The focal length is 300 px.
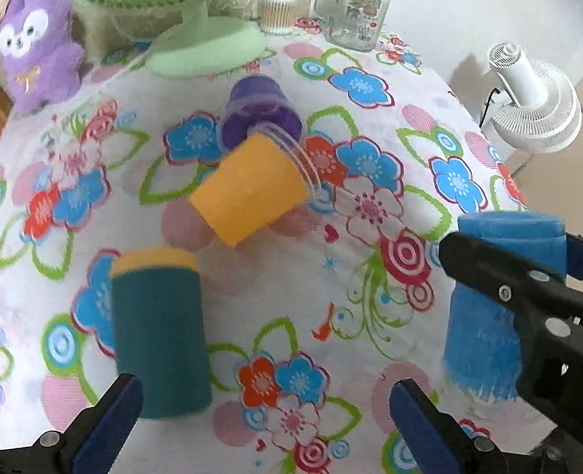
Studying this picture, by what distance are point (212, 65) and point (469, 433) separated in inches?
20.23

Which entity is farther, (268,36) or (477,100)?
(477,100)

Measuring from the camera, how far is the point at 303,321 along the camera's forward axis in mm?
229

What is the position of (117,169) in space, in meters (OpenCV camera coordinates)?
(-0.181, -0.079, 0.274)

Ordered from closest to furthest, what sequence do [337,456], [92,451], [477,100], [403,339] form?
[92,451] → [337,456] → [403,339] → [477,100]

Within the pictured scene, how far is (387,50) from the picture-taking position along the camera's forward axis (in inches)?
16.85

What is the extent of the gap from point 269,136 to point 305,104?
0.505 feet

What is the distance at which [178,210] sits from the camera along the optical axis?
10.17 inches

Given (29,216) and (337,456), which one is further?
(29,216)

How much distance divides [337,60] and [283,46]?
0.271 feet

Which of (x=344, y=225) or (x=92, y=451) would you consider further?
(x=344, y=225)

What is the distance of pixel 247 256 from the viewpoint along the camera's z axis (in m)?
0.25

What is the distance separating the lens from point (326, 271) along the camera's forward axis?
248mm

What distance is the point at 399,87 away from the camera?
376 mm

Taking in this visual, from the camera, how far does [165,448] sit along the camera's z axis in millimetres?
173

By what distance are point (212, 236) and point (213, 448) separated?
0.576 feet

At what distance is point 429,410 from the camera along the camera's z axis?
0.08 m

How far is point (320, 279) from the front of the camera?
245 mm

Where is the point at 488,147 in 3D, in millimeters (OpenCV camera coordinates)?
(291, -146, 358)

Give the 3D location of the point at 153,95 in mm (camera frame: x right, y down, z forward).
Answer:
(-169, -191, 325)

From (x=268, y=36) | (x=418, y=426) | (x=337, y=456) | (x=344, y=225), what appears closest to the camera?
(x=418, y=426)

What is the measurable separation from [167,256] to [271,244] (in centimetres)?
9.5

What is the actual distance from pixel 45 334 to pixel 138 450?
14.0 centimetres
